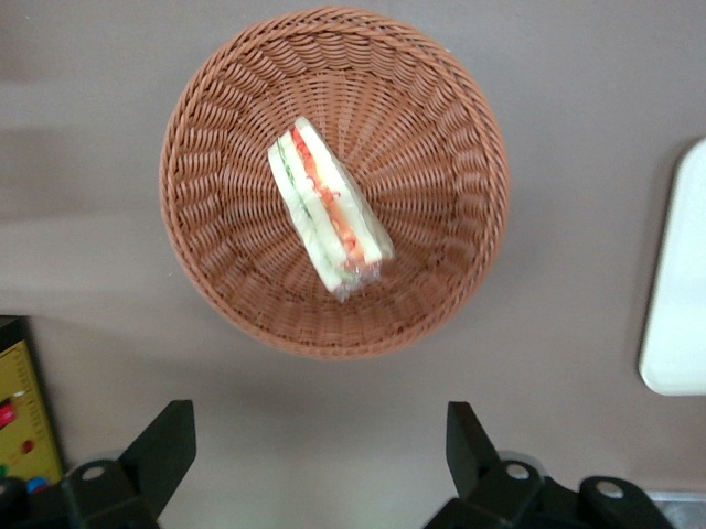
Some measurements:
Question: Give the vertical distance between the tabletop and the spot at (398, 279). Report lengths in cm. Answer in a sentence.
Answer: Its height is 1.6 cm.

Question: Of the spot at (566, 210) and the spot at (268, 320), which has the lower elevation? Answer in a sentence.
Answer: The spot at (566, 210) is lower.

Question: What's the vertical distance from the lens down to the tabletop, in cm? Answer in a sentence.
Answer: The camera is at 41.0 cm.

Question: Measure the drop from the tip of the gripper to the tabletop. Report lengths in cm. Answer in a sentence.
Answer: The tips are 27.4 cm up.

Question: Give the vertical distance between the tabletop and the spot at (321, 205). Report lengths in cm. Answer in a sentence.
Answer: Its height is 9.4 cm.

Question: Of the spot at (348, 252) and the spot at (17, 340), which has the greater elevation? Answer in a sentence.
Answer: The spot at (348, 252) is higher.

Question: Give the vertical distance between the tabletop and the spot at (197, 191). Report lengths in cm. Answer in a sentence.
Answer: It's 3.2 cm up.

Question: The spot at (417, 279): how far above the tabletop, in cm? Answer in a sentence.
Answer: Its height is 1.9 cm.

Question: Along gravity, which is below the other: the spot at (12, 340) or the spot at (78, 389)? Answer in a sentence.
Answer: It's the spot at (78, 389).

